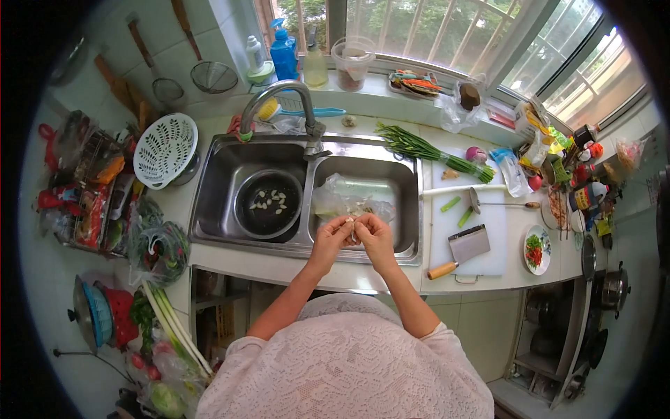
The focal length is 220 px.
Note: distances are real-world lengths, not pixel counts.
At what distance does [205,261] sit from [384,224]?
58.0cm

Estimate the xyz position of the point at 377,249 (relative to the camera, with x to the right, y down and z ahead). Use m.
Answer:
(0.057, 0.052, 0.395)

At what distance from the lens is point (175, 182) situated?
22.99 inches

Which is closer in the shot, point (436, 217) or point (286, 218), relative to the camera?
point (436, 217)

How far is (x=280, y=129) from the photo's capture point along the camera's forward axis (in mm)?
539

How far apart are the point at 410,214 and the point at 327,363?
0.626 m

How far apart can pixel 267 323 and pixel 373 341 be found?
20.0 centimetres

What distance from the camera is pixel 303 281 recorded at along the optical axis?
379mm

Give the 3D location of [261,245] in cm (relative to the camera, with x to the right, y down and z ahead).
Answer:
(-25.9, 7.6, 61.7)

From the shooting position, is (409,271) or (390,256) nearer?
(390,256)

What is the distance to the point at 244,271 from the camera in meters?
0.596

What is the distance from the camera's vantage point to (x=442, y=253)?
0.606 m

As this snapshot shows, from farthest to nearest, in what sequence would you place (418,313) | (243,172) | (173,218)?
(243,172) > (173,218) > (418,313)

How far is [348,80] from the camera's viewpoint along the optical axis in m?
0.565

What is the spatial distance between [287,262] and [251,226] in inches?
11.12

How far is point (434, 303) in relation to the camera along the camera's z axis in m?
1.293

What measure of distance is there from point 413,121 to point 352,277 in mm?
596

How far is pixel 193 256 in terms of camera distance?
22.90 inches

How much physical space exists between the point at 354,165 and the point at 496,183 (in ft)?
1.783

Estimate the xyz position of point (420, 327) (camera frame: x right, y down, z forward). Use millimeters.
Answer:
(144, 208, 364)

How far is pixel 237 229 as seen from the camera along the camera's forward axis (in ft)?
2.530

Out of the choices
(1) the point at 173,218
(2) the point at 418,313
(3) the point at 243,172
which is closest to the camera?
(2) the point at 418,313

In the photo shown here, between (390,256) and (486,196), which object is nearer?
(390,256)
